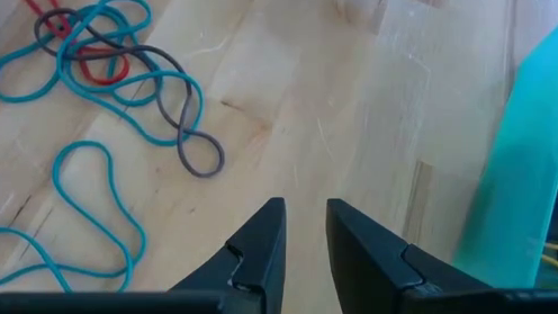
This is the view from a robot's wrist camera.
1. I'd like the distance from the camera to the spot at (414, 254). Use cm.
7.2 cm
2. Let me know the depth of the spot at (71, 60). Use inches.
7.9 in
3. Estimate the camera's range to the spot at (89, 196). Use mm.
179 mm
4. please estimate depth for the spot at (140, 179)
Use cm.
18.6 cm
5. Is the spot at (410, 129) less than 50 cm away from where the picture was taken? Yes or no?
yes
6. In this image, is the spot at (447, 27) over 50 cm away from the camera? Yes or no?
no
